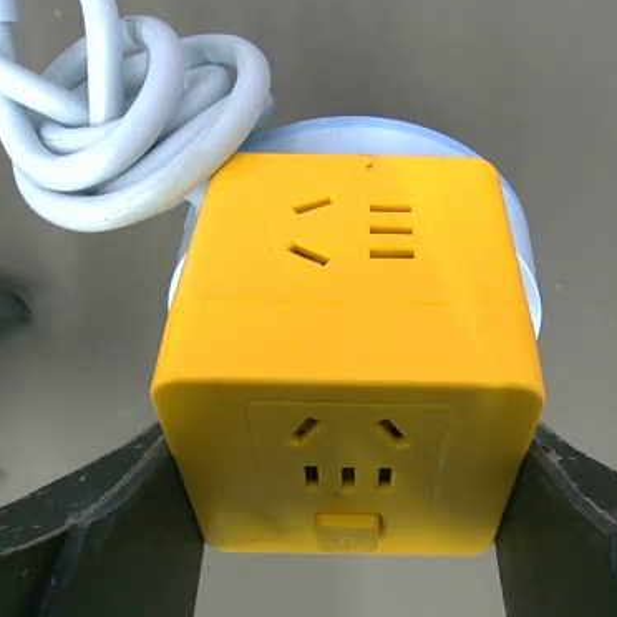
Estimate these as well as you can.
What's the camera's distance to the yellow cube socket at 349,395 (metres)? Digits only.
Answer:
0.093
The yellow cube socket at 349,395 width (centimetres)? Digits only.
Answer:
5.6
